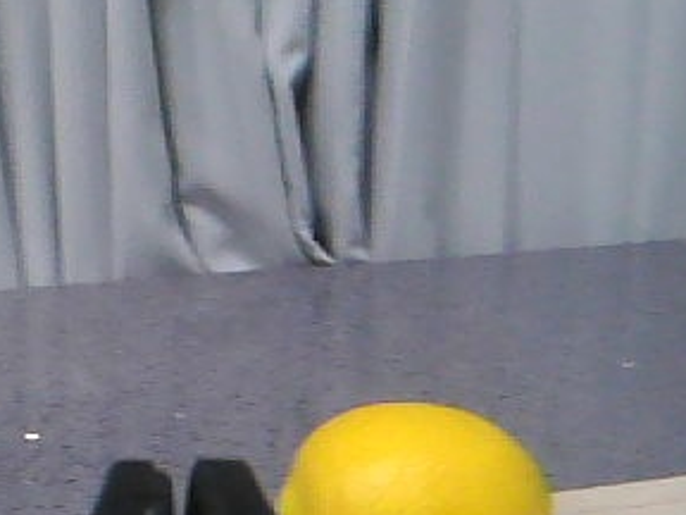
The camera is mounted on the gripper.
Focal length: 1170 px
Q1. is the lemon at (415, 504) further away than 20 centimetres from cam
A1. Yes.

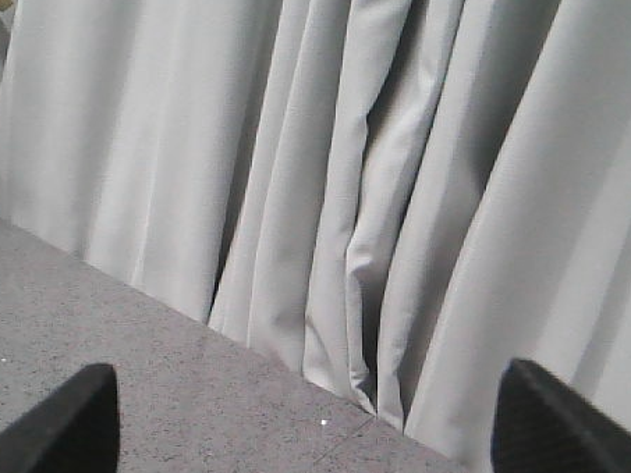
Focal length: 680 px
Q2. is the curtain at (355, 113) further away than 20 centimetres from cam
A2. Yes.

